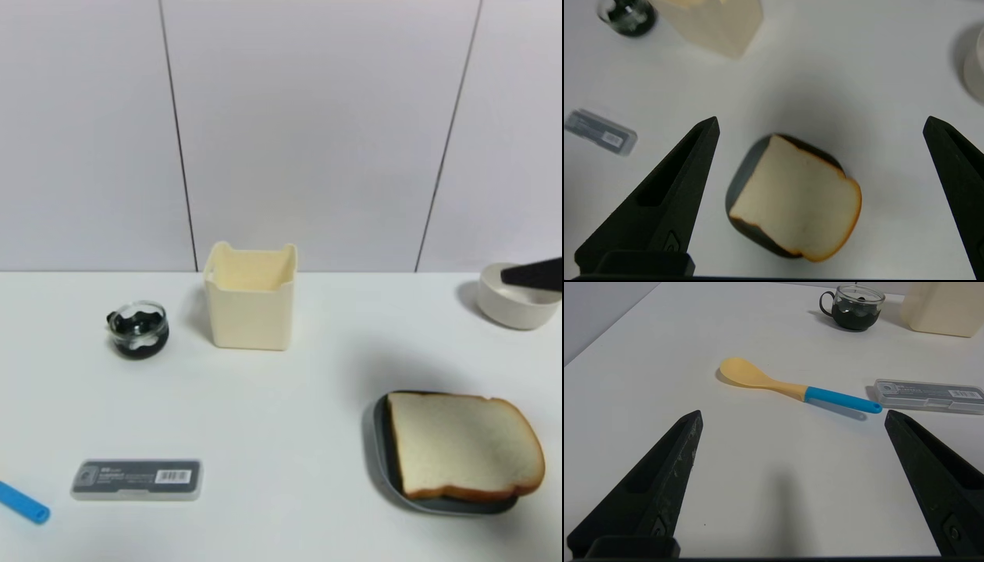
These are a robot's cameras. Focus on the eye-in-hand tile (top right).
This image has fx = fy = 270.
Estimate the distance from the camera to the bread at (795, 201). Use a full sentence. By my estimate, the bread at (795, 201) is 29.7 cm from the camera.
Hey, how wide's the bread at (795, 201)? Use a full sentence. The physical width of the bread at (795, 201) comes out to 12.8 cm.
